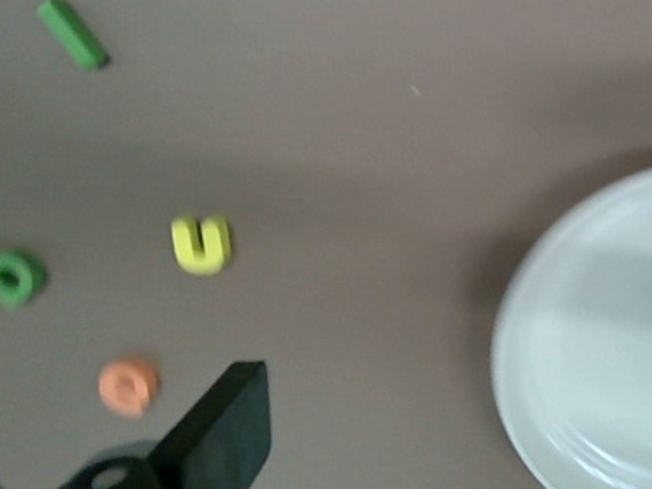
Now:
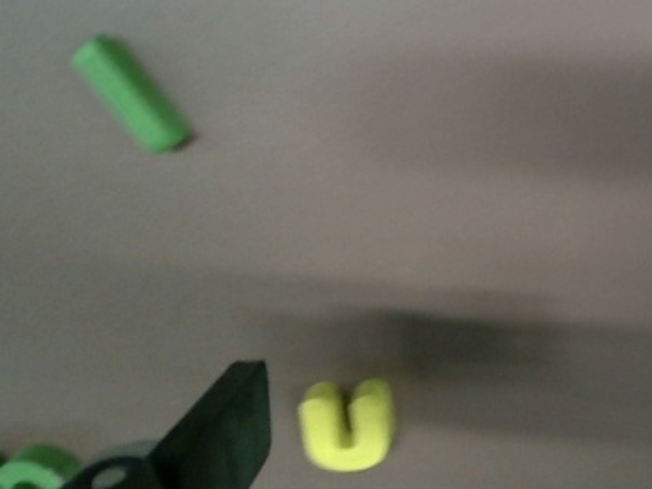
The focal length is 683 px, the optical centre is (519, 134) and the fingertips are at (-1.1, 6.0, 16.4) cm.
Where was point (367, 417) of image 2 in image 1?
[211, 238]
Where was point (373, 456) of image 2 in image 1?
[216, 267]
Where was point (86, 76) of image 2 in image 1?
[45, 21]
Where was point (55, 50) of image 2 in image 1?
[26, 3]
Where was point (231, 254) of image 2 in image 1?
[131, 132]
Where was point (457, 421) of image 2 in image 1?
[269, 247]
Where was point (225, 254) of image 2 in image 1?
[128, 132]
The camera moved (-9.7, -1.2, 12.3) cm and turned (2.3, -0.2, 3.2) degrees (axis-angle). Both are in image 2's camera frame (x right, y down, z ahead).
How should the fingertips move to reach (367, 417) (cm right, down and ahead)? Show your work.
Same point in image 1: (211, 238)
Lens distortion: small
Corrected for the turn = (211, 238) rotated by (-2.3, 0.2, -3.2) degrees = (219, 283)
Disparity in x = 219 - 367 = -148 px
Pixels from centre = 219 - 519 = -300 px
Depth = (focal length × move right - pixels from centre × move ahead) / disparity = (683 × (-9.7) - (-300) × 12.3) / (-148) = (-6625.1 - (-3690)) / (-148) = -2935.1 / (-148) = 19.8 cm
Right of the camera = (x - centre x) × depth / focal length = (367 - 519) × 19.8 / 683 = -4.4 cm
Down from the camera = (y - centre y) × depth / focal length = (417 - 134) × 19.8 / 683 = 8.2 cm
From the fingertips = (right, down, depth) - fingertips = (-4.4, 8.2, 19.8) - (-1.1, 6.0, 16.4) = (-3.3, 2.2, 3.4) cm
Between the fingers? no
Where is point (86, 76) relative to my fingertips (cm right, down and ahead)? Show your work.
Same point in image 1: (45, 21)
Lens distortion: small, but the parallax is too slight for a reliable depth
Depth ≈ 17.0 cm
Right of the camera = (x - centre x) × depth / focal length = (86 - 519) × 17.0 / 683 = -10.8 cm
Down from the camera = (y - centre y) × depth / focal length = (76 - 134) × 17.0 / 683 = -1.4 cm
From the fingertips = (right, down, depth) - fingertips = (-10.8, -1.4, 17.0) - (-1.1, 6.0, 16.4) = (-9.7, -7.4, 0.6) cm
Between the fingers? no
